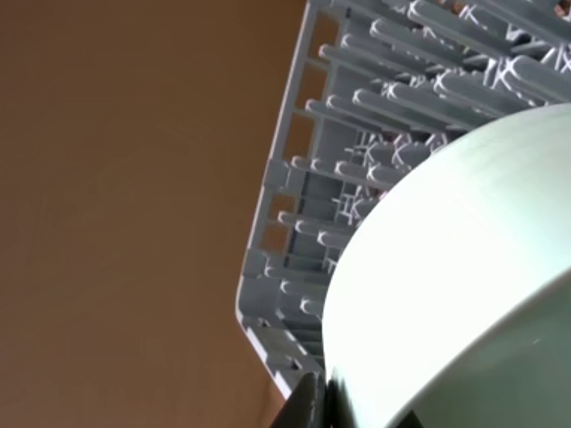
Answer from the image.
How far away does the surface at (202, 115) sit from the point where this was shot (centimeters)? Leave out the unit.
63
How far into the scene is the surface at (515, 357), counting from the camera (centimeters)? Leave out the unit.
14
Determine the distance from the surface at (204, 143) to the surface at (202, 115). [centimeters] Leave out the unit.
4
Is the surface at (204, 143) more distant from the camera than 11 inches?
yes
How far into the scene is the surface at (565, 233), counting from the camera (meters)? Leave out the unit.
0.06
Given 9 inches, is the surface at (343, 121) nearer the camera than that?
no
